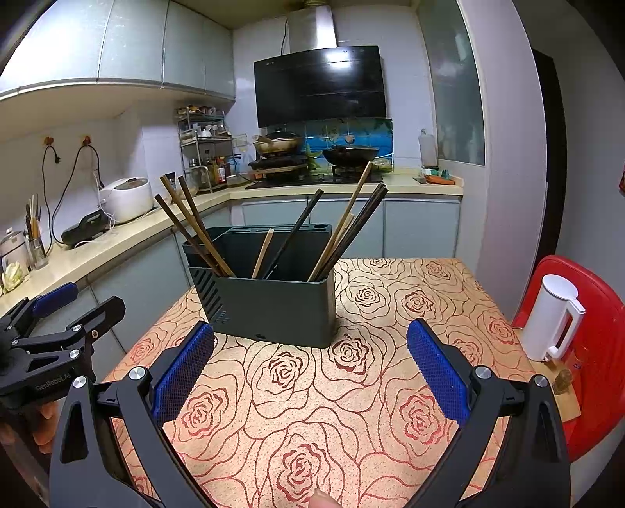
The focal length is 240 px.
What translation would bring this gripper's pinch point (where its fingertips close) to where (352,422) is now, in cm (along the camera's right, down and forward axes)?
(4.5, 14.7, 8.7)

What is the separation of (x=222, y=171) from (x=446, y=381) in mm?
1665

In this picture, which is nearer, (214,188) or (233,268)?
(233,268)

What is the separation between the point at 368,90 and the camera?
1.196 meters

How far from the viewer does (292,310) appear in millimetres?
312

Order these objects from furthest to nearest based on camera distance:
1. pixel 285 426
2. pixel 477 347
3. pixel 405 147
1. pixel 405 147
2. pixel 477 347
3. pixel 285 426

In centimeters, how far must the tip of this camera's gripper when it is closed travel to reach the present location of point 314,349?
22.5

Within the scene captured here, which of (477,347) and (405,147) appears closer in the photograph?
(477,347)

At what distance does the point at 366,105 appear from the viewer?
1247 mm

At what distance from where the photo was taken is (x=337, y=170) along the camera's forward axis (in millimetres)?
1353

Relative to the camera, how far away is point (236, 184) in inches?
57.73

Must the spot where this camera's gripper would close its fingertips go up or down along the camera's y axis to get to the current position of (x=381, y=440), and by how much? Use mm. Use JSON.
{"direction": "down", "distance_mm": 157}

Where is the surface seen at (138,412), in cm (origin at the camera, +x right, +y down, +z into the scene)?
(-5.2, 4.7, 4.6)

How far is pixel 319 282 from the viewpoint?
0.941 ft

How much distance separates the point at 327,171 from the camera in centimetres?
155.7

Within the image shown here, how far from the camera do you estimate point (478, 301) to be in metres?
0.372

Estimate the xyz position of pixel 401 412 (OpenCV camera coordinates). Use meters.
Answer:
(0.104, 0.178, 0.217)

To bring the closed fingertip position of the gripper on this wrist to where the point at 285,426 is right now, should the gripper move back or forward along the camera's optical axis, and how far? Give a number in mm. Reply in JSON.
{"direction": "forward", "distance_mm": 89}

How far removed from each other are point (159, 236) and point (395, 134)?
1.477 metres

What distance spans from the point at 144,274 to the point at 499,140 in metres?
1.359

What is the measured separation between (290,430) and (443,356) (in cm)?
21.7

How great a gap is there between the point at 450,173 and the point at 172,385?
1.388 meters

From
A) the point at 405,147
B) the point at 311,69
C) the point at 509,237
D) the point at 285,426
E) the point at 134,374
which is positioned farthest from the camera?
the point at 405,147

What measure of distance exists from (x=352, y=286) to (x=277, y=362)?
23.0cm

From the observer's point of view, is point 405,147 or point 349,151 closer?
point 349,151

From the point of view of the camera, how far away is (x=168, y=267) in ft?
2.752

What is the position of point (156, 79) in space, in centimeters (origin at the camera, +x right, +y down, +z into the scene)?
(-77.8, -89.2, 76.6)
